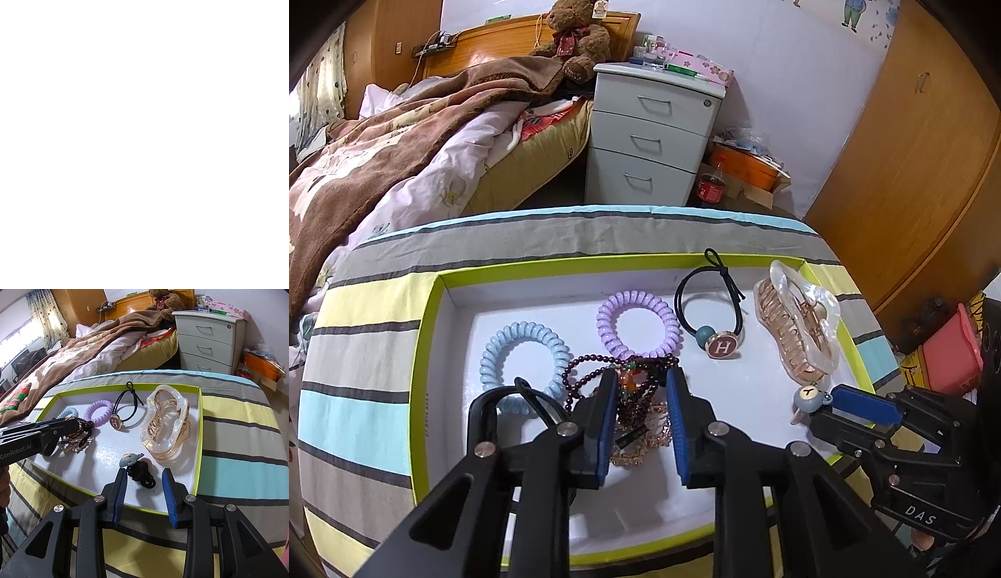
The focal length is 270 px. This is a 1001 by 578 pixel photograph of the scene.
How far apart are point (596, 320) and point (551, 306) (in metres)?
0.031

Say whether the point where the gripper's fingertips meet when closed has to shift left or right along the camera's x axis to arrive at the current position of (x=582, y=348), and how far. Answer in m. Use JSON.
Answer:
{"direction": "left", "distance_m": 0.034}

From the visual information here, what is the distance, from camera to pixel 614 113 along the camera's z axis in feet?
2.309

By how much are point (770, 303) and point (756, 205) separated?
1.028m

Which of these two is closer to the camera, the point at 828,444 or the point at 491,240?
the point at 828,444

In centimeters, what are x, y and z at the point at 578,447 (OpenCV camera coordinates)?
(-1.9, 4.2, 7.3)

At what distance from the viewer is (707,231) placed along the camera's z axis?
0.249 metres

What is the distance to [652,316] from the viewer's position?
0.585ft

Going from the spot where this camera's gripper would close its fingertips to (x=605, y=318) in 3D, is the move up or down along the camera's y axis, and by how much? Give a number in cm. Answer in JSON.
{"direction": "up", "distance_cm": 2.7}

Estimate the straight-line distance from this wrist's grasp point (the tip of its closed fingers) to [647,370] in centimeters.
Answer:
1.4

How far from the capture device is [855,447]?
99 millimetres

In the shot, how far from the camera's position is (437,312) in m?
0.126

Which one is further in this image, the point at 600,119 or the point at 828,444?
the point at 600,119

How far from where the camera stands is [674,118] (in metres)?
0.679

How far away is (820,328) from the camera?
0.163m

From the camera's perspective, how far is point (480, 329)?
0.149 metres

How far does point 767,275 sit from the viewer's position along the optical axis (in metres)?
0.207

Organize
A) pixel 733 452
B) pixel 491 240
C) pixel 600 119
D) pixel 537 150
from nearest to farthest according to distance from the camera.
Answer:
pixel 733 452
pixel 491 240
pixel 537 150
pixel 600 119

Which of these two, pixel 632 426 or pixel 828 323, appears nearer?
pixel 632 426

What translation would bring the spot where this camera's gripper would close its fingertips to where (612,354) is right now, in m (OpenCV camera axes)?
(-0.016, -0.007, 0.025)

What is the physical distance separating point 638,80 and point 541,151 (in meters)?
0.359

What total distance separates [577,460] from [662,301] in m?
0.125

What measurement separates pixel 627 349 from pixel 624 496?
0.273 feet

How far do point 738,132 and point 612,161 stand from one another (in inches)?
23.41

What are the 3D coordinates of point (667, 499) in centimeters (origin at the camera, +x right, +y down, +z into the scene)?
(1.4, 10.0, 11.5)

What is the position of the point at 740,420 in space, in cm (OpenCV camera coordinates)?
(6.0, 6.9, 14.7)

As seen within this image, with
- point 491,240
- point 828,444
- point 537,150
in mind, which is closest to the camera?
point 828,444
